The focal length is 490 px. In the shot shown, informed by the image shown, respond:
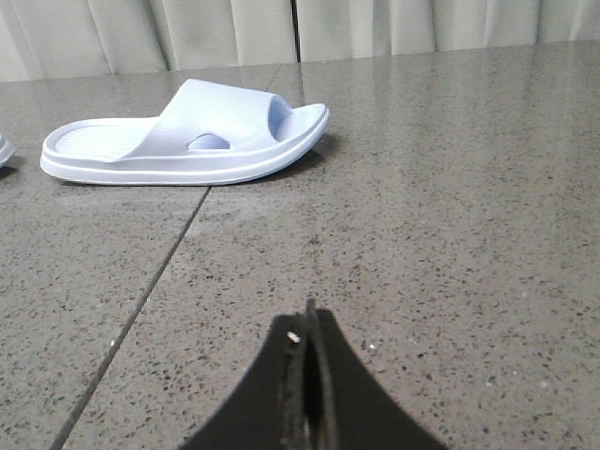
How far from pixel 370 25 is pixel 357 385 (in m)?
0.672

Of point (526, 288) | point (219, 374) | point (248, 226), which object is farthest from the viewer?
point (248, 226)

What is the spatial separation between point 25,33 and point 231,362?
0.725 meters

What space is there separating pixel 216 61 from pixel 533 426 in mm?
670

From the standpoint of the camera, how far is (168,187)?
14.73 inches

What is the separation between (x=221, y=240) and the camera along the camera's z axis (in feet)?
0.980

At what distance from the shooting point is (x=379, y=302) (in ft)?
0.772

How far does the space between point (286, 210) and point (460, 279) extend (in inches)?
4.91

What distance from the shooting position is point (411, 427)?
0.070 metres

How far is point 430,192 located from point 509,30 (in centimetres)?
46.0

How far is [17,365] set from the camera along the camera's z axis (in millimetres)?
221

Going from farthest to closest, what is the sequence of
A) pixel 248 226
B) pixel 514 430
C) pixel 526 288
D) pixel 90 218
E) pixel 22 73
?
pixel 22 73, pixel 90 218, pixel 248 226, pixel 526 288, pixel 514 430

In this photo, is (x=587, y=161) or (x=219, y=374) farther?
(x=587, y=161)

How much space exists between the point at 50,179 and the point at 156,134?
120mm

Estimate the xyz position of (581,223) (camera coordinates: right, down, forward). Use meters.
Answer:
(0.158, -0.001, 0.279)

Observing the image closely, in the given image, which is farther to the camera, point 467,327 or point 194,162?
point 194,162

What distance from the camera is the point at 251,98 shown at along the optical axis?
1.291 feet

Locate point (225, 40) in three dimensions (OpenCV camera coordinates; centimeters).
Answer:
(-11.0, -27.0, 71.3)

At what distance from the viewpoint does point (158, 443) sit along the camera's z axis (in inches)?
7.09

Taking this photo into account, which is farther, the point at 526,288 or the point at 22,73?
the point at 22,73

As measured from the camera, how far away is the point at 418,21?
66.8 cm

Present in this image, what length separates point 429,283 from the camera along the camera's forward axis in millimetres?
244

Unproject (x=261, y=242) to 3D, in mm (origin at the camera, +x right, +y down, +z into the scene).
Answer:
(-23, 11, 292)
